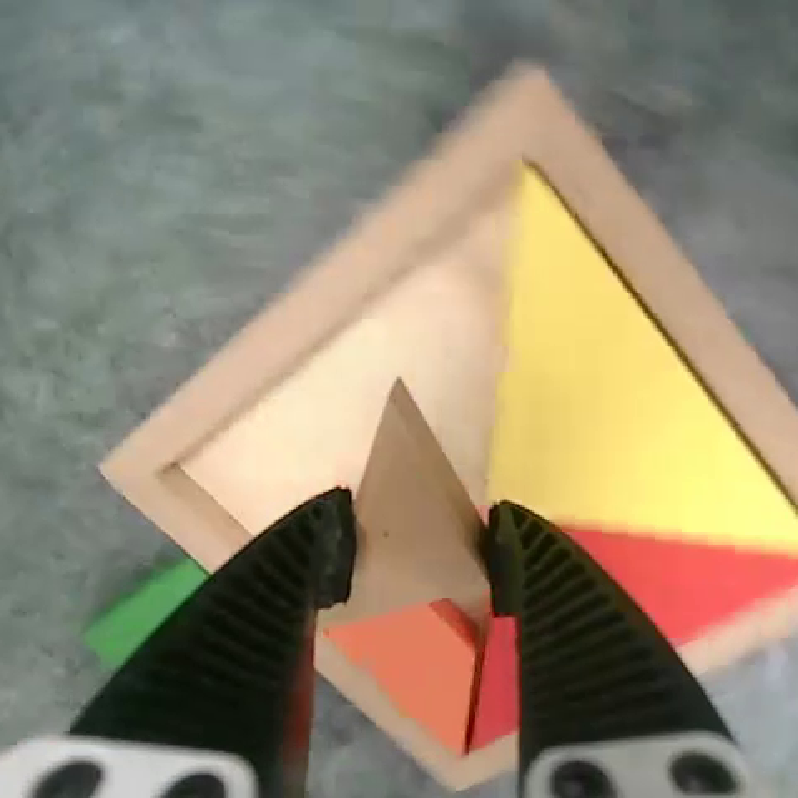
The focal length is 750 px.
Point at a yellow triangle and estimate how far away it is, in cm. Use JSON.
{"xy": [614, 439], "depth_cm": 15.0}
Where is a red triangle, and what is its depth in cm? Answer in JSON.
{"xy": [687, 586], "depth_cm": 15.9}
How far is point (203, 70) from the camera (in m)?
0.129
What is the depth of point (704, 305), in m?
0.137
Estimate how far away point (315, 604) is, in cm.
10.1
